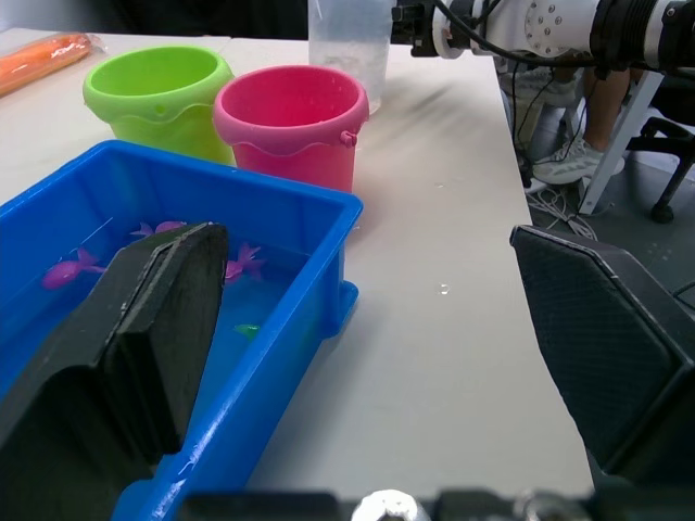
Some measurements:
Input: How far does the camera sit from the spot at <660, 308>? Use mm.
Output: Around 61 mm
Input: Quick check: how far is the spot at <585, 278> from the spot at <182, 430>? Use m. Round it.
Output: Around 0.07 m
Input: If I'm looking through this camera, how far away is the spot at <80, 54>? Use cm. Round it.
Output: Around 60 cm
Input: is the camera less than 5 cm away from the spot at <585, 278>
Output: No
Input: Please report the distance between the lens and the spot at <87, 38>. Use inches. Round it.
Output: Around 24 in
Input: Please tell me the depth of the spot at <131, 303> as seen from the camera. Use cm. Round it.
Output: Around 6 cm
